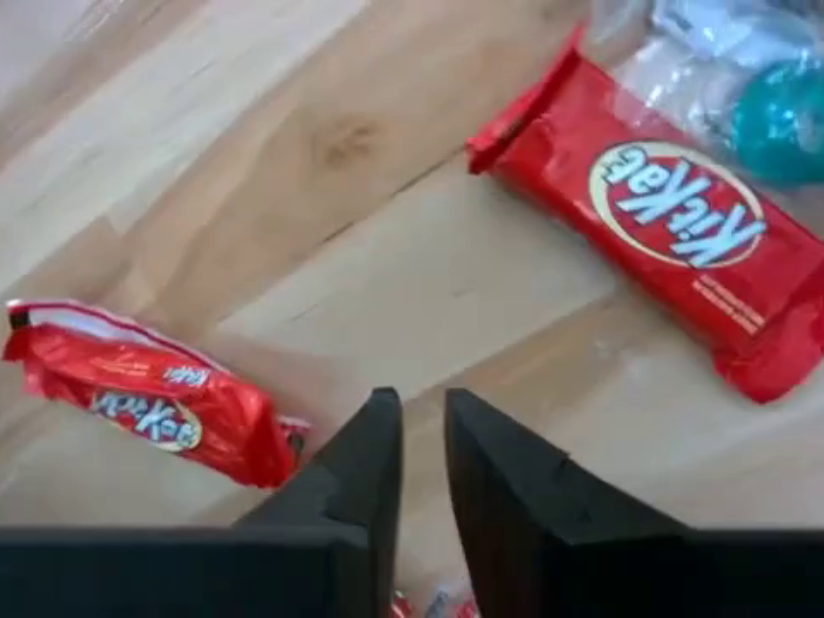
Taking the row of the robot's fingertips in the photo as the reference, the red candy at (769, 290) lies above it.
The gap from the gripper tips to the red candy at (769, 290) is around 7 cm.
